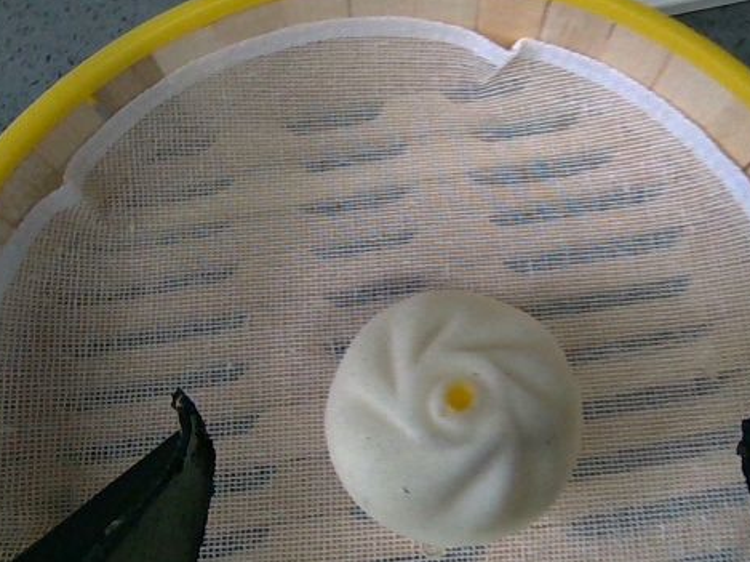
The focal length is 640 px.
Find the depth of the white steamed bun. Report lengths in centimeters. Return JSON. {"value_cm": 12.1}
